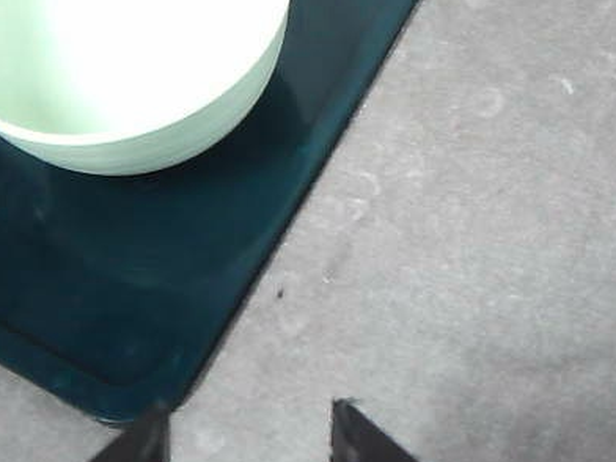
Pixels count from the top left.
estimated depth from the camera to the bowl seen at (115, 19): 311 millimeters.
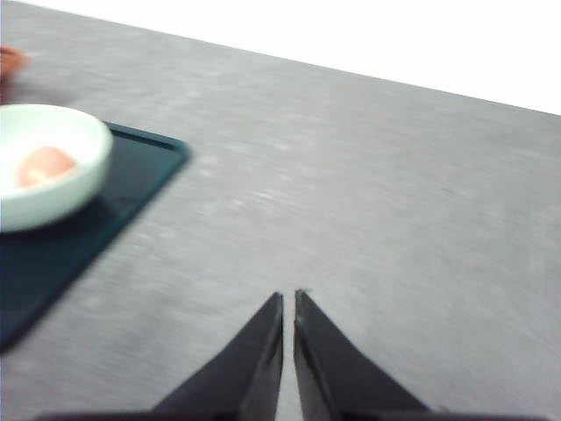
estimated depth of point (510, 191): 438 millimeters.
